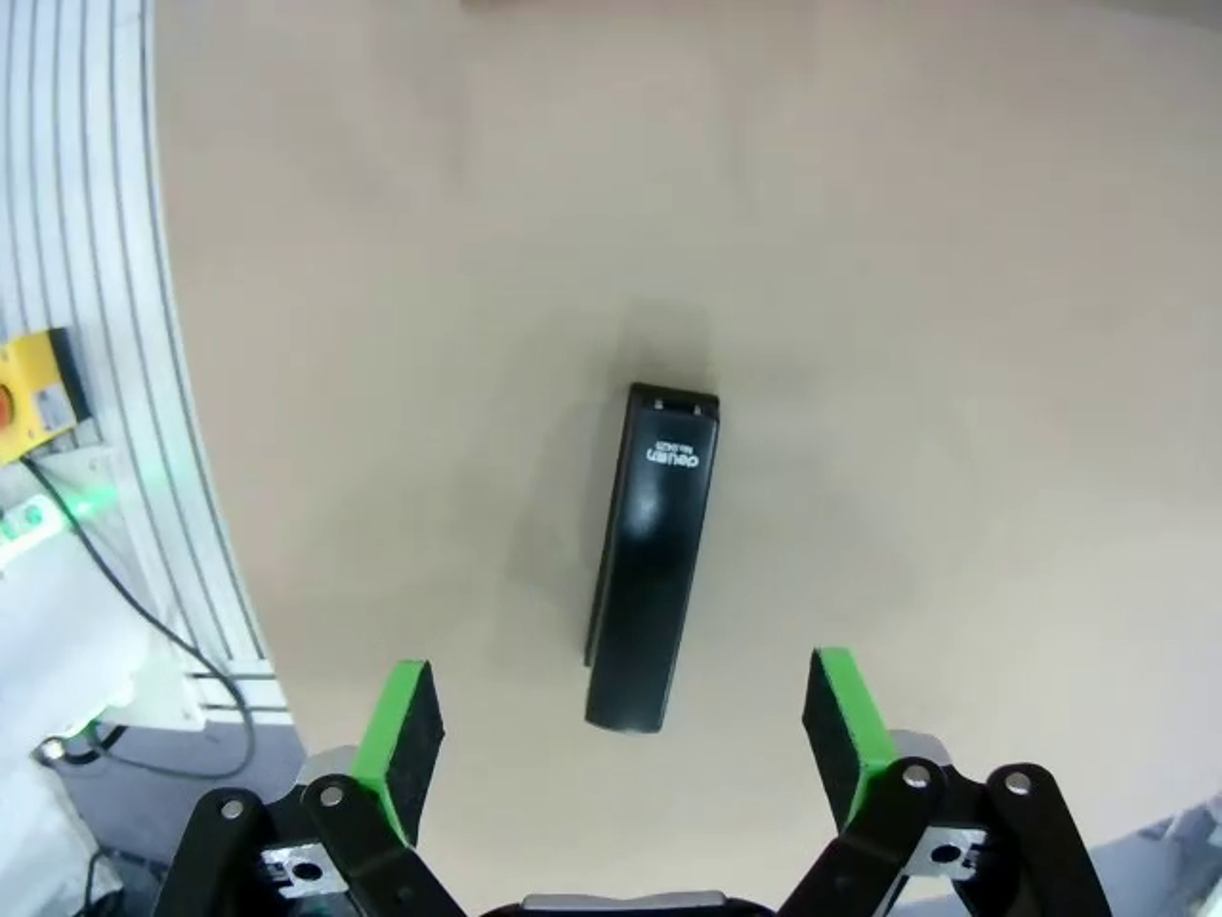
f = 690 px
* **the stapler located at [653, 583] max extent:** 11.8 centimetres
* **the stapler located at [653, 583] grip opening:** 3.0 centimetres
